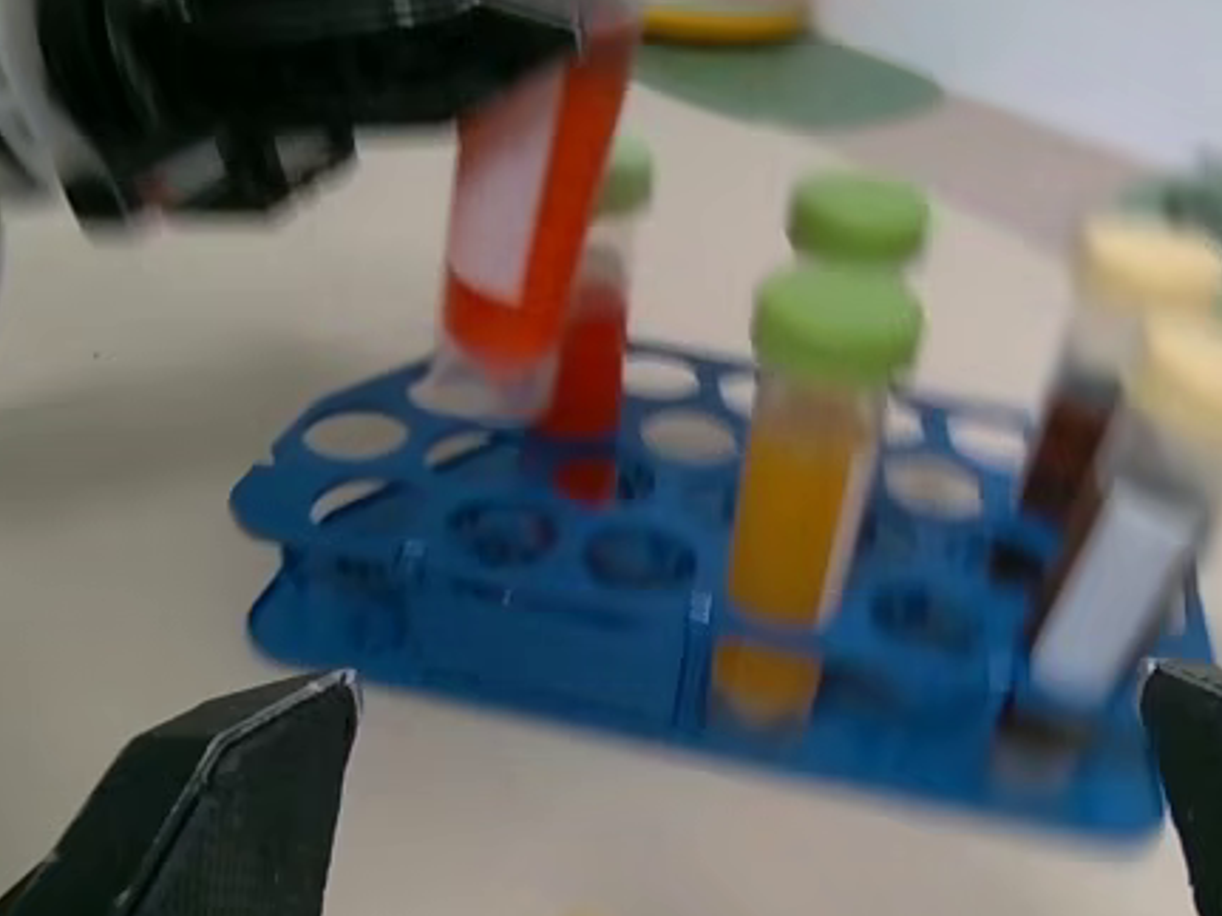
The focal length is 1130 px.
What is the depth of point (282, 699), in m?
0.086
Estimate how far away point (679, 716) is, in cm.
28.2
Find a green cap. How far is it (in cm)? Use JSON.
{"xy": [840, 324], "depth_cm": 22.2}
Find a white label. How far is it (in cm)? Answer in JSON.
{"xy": [506, 151], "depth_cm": 23.7}
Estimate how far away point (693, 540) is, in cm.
28.2
